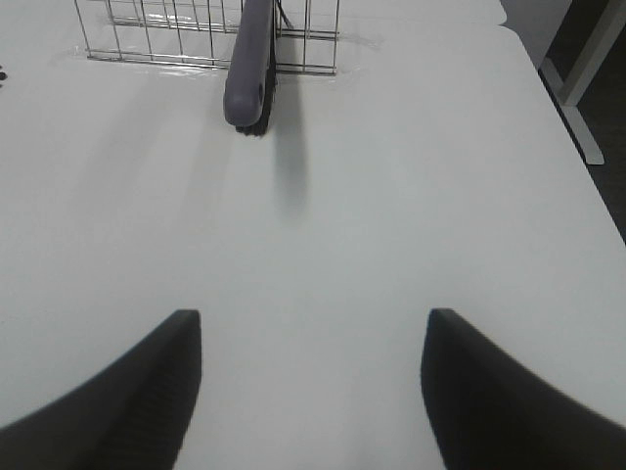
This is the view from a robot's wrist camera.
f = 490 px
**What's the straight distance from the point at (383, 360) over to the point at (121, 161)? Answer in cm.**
Just about 31.6 cm.

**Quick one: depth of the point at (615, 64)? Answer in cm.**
194.8 cm.

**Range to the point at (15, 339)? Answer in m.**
Around 0.361 m.

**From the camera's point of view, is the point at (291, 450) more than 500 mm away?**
nope

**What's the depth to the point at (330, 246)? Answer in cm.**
I'd say 43.4 cm.

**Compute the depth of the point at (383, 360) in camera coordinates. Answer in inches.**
About 14.4 in from the camera.

